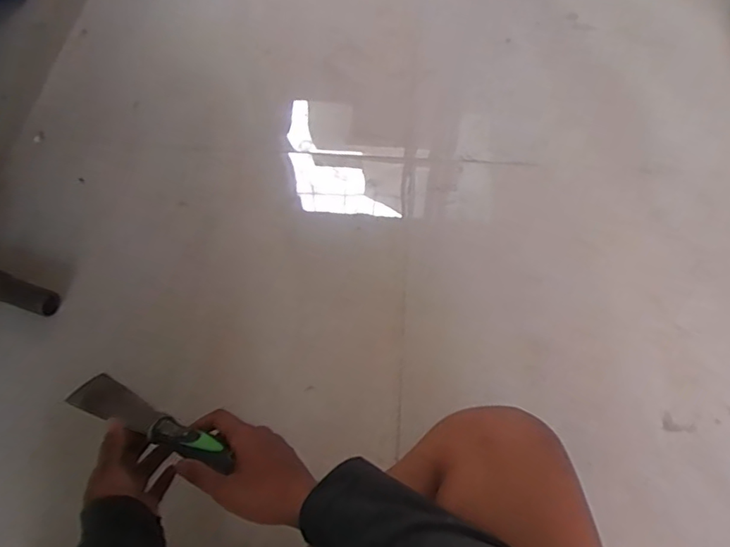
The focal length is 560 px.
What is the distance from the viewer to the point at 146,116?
1007 mm

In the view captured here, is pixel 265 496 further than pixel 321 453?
No

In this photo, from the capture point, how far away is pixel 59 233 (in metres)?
0.978

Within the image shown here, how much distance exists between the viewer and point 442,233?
83.7cm

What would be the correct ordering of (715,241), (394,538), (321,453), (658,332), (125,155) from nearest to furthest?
(394,538) → (321,453) → (658,332) → (715,241) → (125,155)

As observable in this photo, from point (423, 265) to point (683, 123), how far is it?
0.549 metres

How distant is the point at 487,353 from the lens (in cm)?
74.5

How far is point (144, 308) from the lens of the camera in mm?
779

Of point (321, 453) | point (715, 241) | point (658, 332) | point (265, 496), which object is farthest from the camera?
point (715, 241)

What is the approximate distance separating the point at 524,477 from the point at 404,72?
0.790 metres

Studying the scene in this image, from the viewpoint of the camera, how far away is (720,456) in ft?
2.198

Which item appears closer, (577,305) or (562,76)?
(577,305)

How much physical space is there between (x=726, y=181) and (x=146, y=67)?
102.2 centimetres

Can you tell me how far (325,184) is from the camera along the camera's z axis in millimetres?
881

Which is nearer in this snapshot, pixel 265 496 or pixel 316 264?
pixel 265 496

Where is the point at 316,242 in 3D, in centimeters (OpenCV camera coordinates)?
(-7.0, -4.5, 82.0)

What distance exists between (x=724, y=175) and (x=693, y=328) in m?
0.316

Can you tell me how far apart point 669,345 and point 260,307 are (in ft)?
1.819

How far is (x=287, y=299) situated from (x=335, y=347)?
0.098m

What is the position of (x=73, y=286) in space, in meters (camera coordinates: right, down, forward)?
(-0.400, 0.018, 0.774)

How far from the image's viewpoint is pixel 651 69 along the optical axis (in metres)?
1.020

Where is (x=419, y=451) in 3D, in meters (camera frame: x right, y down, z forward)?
(0.051, 0.166, 0.520)

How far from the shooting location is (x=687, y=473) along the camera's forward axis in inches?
26.20
